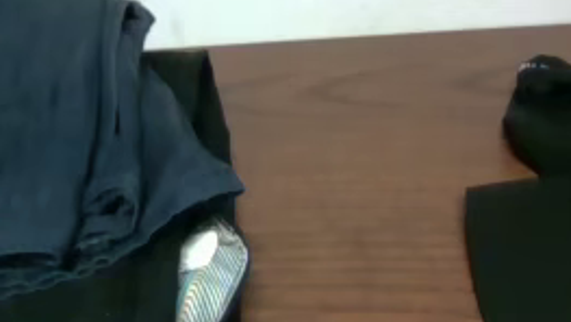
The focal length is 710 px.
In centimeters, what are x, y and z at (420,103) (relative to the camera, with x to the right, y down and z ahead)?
(9.6, -4.1, 50.1)

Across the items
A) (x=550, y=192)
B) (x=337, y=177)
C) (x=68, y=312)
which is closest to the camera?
(x=68, y=312)

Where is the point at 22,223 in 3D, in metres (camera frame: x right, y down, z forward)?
(-0.101, 0.024, 0.274)

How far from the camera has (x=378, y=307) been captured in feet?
1.10

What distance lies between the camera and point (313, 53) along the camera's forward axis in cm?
58.2

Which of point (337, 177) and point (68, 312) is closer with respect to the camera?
point (68, 312)

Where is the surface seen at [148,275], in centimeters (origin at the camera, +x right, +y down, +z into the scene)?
(-5.3, 4.4, 27.5)

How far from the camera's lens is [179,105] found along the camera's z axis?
38.8 centimetres

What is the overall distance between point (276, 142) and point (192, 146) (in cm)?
15.2

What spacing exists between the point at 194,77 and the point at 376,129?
131 mm

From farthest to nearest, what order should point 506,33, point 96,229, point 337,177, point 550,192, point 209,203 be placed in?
point 506,33 → point 337,177 → point 550,192 → point 209,203 → point 96,229

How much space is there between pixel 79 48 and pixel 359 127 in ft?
0.68

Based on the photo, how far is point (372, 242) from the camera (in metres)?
0.38

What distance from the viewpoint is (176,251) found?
0.966ft

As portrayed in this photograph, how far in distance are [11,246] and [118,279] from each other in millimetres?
41

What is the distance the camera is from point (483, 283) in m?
0.34

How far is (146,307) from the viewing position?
258mm

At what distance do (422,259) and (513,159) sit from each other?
4.51 inches

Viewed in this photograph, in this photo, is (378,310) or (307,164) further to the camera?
(307,164)

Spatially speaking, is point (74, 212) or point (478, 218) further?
point (478, 218)

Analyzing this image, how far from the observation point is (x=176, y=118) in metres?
0.34

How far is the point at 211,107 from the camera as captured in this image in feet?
1.43

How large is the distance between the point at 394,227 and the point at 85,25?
193 mm
